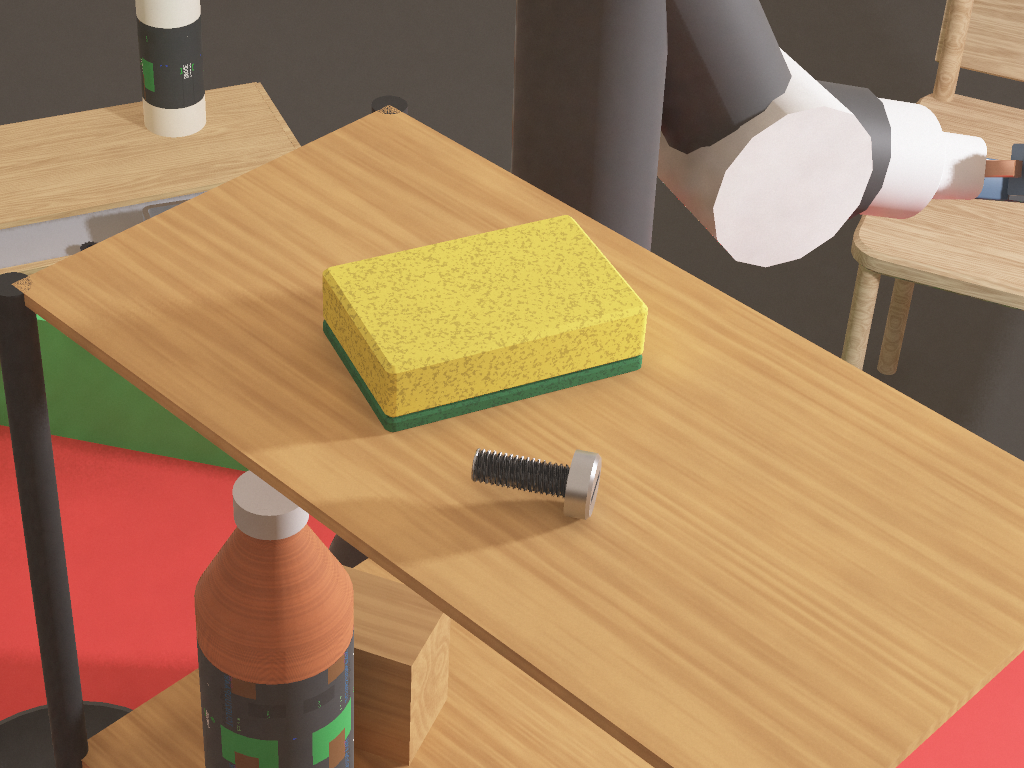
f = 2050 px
[request] What distance is the sponge at x=481, y=321 from the camera at? Measure in feet. Tell me briefly.
[reply] From where the picture was taken, the sponge at x=481, y=321 is about 2.4 ft away.
[request] What distance is the bolt at x=544, y=477 from the camera at? Measure in feet. Tell me briefly.
[reply] From where the picture was taken, the bolt at x=544, y=477 is about 2.3 ft away.
[request] What distance is the bottle at x=275, y=641 from the camera at? Measure in feet. Tell me briefly.
[reply] From where the picture was taken, the bottle at x=275, y=641 is about 2.7 ft away.
